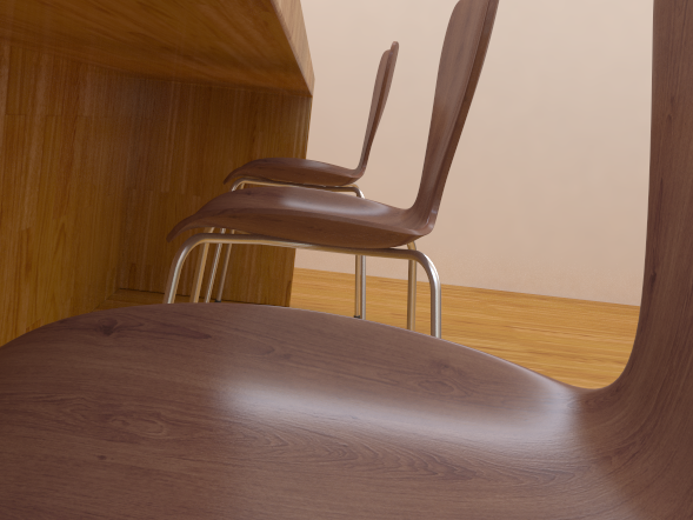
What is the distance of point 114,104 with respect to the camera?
2.38 metres

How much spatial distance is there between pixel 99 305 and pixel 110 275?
0.11 metres

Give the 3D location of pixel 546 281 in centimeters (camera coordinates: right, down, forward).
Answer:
(67, 7, 354)

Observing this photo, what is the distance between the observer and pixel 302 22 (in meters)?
1.11

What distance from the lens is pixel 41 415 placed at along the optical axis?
0.42 meters

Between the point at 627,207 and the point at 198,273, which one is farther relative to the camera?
the point at 627,207

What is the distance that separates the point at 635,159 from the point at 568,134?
24 cm

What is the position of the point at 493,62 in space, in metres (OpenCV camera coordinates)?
(0.49, -0.65, 3.44)

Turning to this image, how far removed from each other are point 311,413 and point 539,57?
3.13m

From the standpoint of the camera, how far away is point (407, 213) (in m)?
1.41

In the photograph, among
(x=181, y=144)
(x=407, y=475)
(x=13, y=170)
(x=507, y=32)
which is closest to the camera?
(x=407, y=475)

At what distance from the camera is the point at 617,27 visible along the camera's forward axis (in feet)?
11.3

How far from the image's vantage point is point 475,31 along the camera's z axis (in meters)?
1.28

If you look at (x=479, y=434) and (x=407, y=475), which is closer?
(x=407, y=475)

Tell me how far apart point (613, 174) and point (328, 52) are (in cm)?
103

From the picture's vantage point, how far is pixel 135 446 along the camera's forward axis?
0.41 meters

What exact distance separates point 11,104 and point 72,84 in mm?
383

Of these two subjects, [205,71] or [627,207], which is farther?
[627,207]

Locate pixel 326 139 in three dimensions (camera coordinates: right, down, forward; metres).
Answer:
(-0.07, -0.40, 3.46)

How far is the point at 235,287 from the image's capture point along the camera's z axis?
275cm

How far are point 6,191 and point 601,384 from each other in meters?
1.33

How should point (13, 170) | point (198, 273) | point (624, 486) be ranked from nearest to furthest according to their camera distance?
point (624, 486), point (198, 273), point (13, 170)

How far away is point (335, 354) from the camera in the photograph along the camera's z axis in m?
0.52
